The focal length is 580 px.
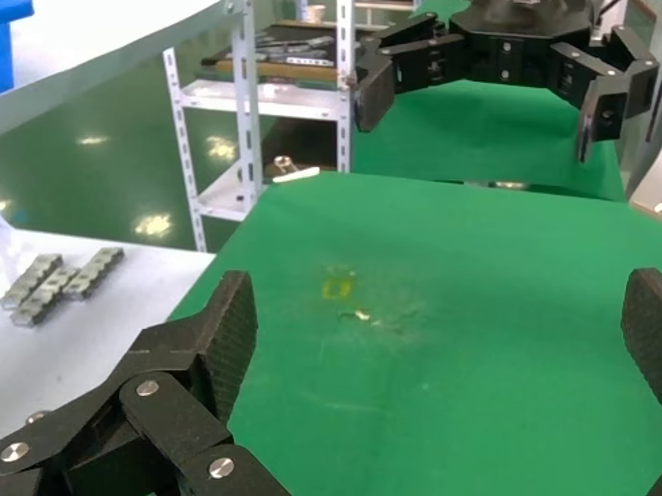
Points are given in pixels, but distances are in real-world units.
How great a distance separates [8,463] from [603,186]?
1.273 metres

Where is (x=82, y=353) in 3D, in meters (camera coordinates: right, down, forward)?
(-0.290, 0.125, 0.721)

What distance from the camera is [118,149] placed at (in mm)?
2835

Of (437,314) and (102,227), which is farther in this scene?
(102,227)

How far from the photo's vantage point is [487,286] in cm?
66.2

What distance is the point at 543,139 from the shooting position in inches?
54.11

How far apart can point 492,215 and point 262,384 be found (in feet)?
1.361

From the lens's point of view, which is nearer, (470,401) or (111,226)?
(470,401)

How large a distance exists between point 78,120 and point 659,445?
10.355 ft

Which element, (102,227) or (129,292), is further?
(102,227)

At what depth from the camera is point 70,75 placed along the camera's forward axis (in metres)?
0.439

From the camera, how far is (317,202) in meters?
0.817

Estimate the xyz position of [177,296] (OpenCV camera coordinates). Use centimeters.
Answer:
(-20.6, 6.6, 82.1)

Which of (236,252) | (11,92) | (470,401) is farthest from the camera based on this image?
(236,252)

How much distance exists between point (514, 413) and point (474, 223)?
1.056 feet

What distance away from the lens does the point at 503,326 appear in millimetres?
604

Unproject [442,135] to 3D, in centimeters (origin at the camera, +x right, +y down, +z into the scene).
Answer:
(27.9, -28.0, 143.1)

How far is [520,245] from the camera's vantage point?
72.9 centimetres

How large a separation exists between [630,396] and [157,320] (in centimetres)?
57.0

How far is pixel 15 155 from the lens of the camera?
2.788 metres

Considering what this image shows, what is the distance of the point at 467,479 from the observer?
1.500 feet

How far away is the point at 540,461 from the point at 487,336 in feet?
0.504

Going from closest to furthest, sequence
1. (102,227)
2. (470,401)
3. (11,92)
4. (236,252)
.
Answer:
(11,92)
(470,401)
(236,252)
(102,227)
